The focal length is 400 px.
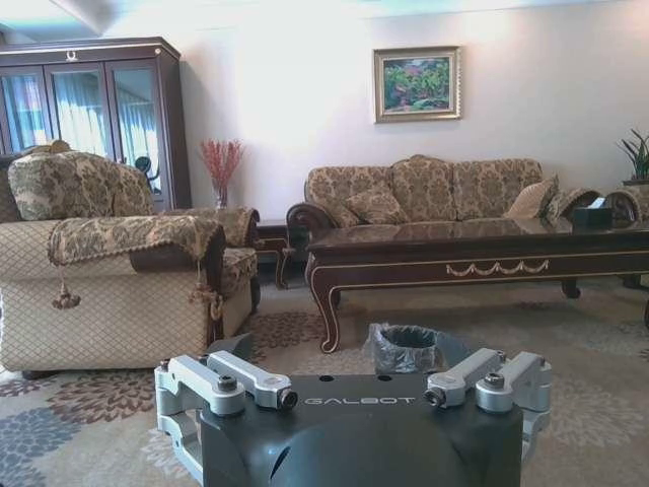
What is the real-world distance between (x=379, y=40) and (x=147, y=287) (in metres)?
3.16

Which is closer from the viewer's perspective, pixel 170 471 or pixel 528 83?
pixel 170 471

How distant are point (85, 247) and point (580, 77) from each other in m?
4.21

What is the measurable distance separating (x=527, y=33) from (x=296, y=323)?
3377 mm

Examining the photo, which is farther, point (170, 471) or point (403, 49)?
point (403, 49)

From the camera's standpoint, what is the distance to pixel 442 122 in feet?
12.31

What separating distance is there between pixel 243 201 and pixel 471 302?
215.5cm

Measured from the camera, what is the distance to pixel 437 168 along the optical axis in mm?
3555

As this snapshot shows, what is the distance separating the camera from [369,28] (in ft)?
11.97

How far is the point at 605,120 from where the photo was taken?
3.71 m

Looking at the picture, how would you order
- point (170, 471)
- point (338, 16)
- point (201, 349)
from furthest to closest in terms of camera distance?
1. point (338, 16)
2. point (201, 349)
3. point (170, 471)

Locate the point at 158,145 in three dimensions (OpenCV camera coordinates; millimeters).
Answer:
(-1448, -892, 3429)

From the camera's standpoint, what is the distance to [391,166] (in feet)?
11.85

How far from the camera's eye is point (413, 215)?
350.2 centimetres

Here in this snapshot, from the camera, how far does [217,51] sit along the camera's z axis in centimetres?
370.4

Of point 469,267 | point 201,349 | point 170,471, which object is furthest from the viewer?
point 469,267

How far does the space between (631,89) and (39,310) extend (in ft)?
15.73

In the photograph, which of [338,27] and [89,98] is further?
[338,27]

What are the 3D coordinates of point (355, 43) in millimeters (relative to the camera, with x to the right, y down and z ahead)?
(260, -1897, 3667)

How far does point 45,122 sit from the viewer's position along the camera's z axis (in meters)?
3.42

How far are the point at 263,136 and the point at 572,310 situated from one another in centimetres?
289.8

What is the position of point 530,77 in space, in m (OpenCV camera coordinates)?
(1.881, -1.586, 3.674)

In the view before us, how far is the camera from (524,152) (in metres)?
3.77
